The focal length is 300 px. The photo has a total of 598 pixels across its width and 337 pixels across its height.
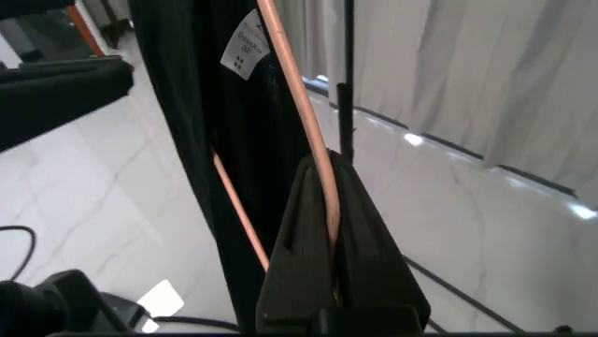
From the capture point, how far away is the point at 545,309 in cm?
105.1

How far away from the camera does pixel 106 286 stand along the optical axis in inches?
51.03

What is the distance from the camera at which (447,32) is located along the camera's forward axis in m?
1.35

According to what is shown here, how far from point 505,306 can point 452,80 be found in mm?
1011

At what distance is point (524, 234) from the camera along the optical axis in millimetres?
1255

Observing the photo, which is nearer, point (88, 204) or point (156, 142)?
point (88, 204)

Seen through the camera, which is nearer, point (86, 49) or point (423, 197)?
point (423, 197)

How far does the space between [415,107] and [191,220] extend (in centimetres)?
131.7

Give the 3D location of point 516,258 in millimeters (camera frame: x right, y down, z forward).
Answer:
(870, 356, 1188)

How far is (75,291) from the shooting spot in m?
0.42

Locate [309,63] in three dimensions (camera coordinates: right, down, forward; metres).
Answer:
(0.084, -0.711, 2.038)

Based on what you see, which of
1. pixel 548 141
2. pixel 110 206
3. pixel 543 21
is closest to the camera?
pixel 543 21

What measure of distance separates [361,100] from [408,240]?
3.241 feet

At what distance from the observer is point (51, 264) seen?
1420 mm

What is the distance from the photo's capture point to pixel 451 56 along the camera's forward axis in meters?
1.42

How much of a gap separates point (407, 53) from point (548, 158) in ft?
2.63

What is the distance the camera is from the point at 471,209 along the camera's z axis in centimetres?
137.1

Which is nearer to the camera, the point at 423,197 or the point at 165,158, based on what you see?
the point at 423,197

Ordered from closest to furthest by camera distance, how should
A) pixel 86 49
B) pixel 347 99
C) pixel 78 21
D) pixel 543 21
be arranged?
1. pixel 347 99
2. pixel 543 21
3. pixel 78 21
4. pixel 86 49

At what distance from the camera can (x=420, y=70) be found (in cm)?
151.3

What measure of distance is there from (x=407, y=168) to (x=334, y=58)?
0.77 metres

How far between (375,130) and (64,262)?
69.37 inches

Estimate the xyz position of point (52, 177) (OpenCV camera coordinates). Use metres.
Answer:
(-1.537, 0.053, 1.878)
